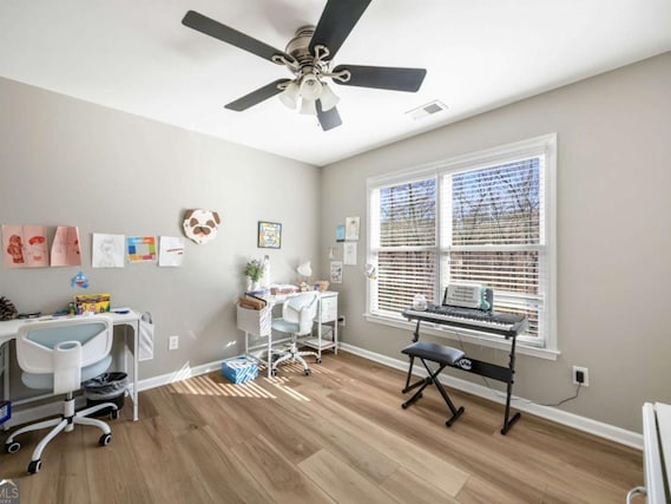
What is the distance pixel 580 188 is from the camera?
2255 millimetres

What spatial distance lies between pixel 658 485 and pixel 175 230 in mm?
3279

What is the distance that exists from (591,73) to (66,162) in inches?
158

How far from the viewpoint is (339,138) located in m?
3.26

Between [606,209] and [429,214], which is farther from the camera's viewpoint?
[429,214]

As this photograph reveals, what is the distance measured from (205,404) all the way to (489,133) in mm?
3389

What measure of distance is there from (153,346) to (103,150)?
1.81 m

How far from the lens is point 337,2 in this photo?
1208 mm

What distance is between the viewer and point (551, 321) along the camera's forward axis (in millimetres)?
2352

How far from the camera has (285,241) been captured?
382cm

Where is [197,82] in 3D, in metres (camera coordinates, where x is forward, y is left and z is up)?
(2.15, 1.03, 1.26)

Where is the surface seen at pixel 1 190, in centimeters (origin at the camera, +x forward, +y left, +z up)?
(204, 243, 45)

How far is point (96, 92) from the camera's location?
226 cm

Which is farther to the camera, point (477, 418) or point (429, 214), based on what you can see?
point (429, 214)

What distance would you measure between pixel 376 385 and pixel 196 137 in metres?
3.09

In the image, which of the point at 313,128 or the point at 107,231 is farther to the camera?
the point at 313,128

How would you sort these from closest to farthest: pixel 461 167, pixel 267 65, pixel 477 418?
pixel 267 65 → pixel 477 418 → pixel 461 167

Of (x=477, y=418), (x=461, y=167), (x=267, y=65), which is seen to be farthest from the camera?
(x=461, y=167)

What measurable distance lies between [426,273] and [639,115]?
6.19 feet

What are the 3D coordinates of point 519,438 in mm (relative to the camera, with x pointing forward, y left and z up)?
(2125, -1272, -1295)

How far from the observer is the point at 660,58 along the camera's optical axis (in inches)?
78.1

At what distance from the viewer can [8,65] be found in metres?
1.91

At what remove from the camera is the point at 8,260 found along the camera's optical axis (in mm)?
2064
